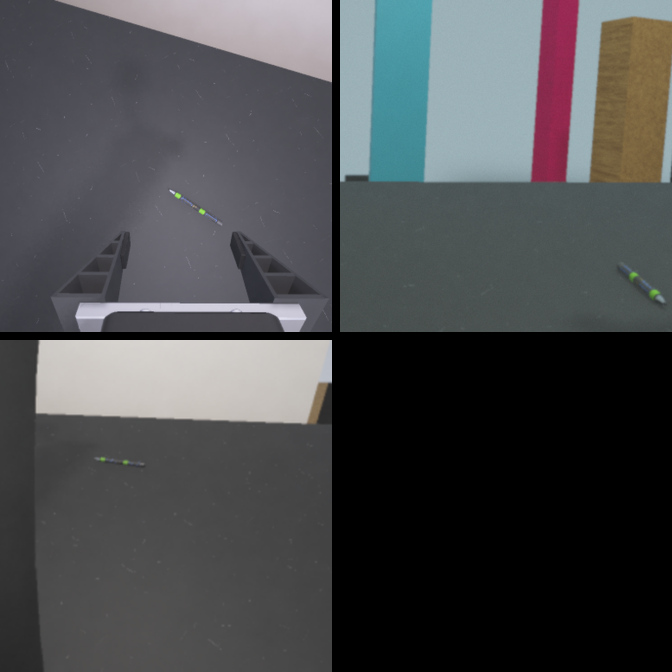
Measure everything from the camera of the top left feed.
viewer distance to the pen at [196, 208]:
38.5cm.
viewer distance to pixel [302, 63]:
63.9cm.
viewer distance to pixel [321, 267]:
37.5cm.
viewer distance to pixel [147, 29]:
45.5cm.
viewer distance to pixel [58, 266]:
37.9cm.
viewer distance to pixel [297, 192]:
39.6cm.
